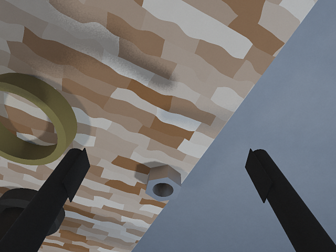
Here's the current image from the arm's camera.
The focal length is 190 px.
**Question:** From the camera's viewpoint, is the nut near (x=161, y=188) closer in than the spot at (x=161, y=22)?
**Answer:** no

**Question:** If you measured straight from the spot at (x=187, y=141) to the nut near (x=161, y=188) with a ruler, what would you get?
**Answer:** approximately 7.4 cm

**Question:** Which lies at the greater depth: the spot at (x=120, y=218) or the spot at (x=254, y=105)?
**Answer:** the spot at (x=254, y=105)

**Question:** is the spot at (x=186, y=219) behind the spot at (x=205, y=184) depth-wise
**Answer:** yes

**Question:** Camera distance of the spot at (x=187, y=141)?
**Answer:** approximately 20.5 cm

**Question:** depth from camera for the spot at (x=142, y=243)
**Answer:** approximately 201.8 cm

